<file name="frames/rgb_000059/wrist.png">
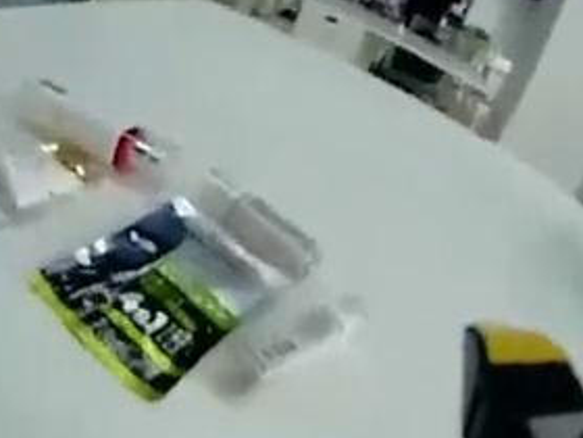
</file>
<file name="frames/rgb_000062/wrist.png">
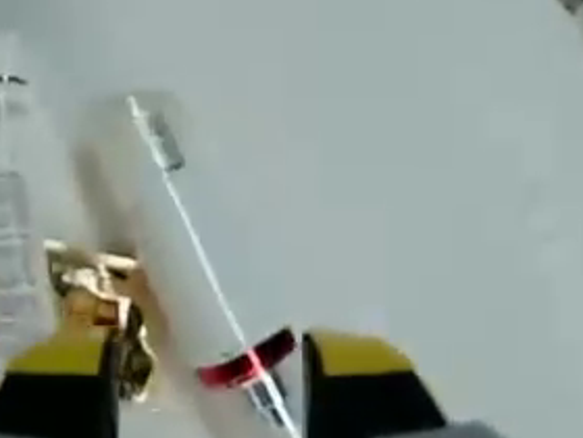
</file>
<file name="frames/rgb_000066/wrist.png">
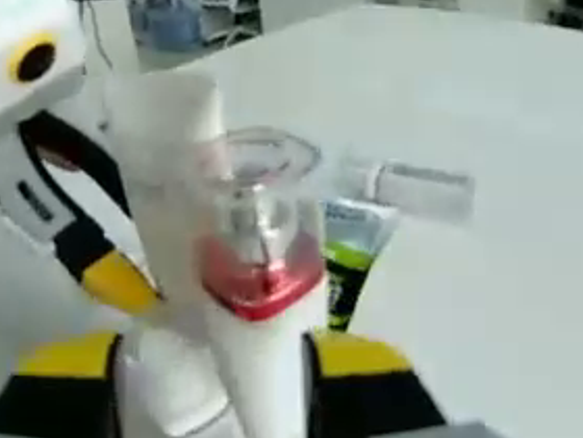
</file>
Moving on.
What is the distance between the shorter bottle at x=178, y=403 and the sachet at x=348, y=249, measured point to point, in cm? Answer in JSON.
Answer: {"value_cm": 20.8}
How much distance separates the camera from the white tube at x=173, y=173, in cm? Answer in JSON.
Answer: {"value_cm": 15.2}
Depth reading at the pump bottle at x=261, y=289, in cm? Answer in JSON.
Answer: {"value_cm": 13.8}
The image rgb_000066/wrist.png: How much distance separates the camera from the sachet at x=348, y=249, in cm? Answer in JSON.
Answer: {"value_cm": 33.5}
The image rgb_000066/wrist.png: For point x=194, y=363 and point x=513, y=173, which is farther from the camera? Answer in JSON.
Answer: {"value": "point x=513, y=173"}
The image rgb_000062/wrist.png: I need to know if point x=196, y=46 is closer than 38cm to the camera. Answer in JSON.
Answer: {"value": true}
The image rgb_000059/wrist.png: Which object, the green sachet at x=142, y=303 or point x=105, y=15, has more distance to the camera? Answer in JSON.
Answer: {"value": "point x=105, y=15"}
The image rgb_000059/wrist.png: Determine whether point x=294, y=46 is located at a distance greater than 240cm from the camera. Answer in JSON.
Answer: {"value": false}
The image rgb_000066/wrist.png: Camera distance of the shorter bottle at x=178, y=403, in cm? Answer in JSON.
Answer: {"value_cm": 15.0}
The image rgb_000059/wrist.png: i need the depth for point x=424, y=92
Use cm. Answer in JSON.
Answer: {"value_cm": 319.9}
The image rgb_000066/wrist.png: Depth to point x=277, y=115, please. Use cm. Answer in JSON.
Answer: {"value_cm": 55.5}
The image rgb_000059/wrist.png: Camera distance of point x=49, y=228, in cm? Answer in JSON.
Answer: {"value_cm": 28.4}
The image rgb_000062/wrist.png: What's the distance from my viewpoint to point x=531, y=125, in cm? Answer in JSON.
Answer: {"value_cm": 40.5}
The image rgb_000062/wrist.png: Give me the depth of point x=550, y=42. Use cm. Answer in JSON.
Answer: {"value_cm": 54.8}
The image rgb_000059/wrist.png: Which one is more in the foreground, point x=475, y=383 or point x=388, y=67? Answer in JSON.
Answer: {"value": "point x=475, y=383"}
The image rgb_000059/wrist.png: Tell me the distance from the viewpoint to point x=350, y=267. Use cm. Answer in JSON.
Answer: {"value_cm": 40.5}
